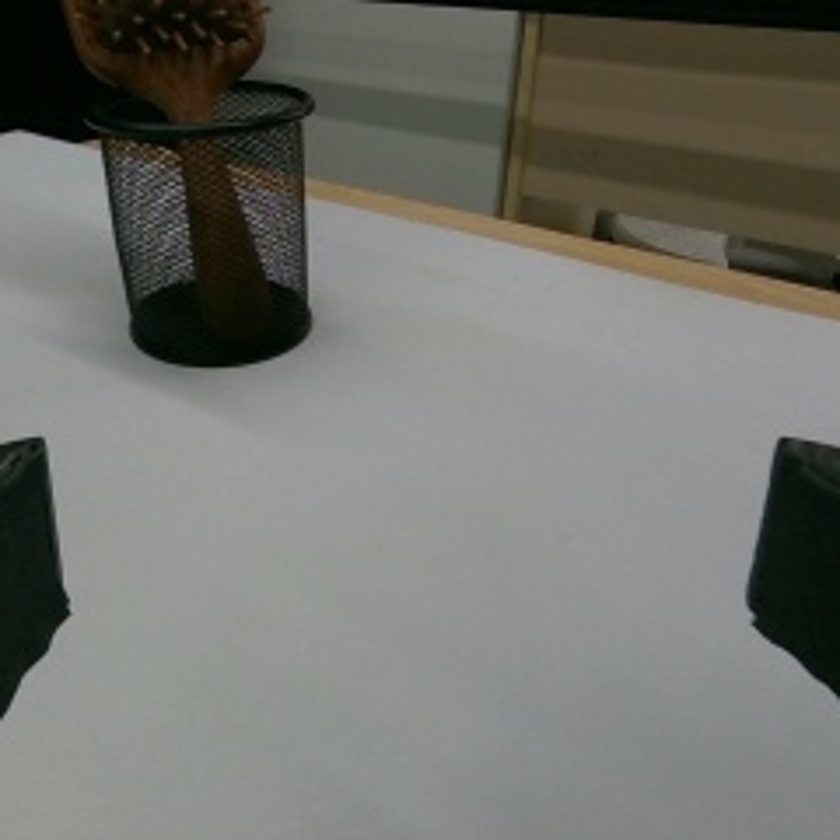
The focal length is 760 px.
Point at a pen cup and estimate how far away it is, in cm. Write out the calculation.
Location: (204, 180)
Opposite edges: (202, 123), (237, 362)
Size in pixels = sqrt((237 - 202)**2 + (362 - 123)**2) = 242 px
Real size ~ 9.4 cm
Depth = focal length * real size / size in pixels = 760 * 9.4 / 242 = 29.5 cm
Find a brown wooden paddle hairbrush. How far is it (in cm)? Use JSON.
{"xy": [169, 47], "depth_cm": 30.2}
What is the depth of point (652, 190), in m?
1.372
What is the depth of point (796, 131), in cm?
119.9
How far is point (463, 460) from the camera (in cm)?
26.5
